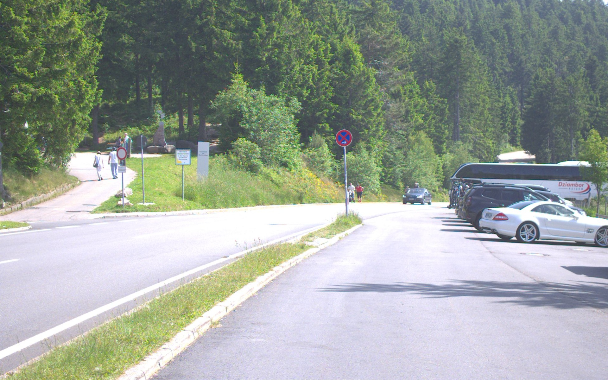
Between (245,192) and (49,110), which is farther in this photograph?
(245,192)

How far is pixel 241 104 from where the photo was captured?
261 ft

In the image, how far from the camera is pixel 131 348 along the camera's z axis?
29.0 feet

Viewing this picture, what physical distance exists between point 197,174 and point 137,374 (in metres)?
61.0

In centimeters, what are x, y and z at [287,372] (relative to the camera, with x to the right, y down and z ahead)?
(-11, 144, 844)

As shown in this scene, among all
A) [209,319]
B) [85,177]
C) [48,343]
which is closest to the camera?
[48,343]

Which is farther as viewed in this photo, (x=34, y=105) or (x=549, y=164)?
(x=549, y=164)

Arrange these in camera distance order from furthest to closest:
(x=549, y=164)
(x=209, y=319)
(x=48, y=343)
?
(x=549, y=164), (x=209, y=319), (x=48, y=343)

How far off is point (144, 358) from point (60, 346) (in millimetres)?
1422

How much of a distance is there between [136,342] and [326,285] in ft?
22.6

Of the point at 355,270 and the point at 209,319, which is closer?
the point at 209,319

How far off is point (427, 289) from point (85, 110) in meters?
34.2

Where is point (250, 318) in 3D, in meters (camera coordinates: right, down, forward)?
(-0.55, 1.42, 11.72)

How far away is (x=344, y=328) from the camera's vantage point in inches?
442

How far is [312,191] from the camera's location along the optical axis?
79684mm

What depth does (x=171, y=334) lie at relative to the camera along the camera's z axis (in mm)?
9617

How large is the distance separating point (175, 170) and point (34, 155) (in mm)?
14888

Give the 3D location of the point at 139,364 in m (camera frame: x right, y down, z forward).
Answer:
(-1.22, 1.33, 8.16)

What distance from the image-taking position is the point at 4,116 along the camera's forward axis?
4729 cm

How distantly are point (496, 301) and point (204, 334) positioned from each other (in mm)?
5353

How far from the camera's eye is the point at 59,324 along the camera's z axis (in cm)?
1098

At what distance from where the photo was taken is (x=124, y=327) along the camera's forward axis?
9.66 m

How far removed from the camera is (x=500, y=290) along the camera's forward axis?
51.6 ft
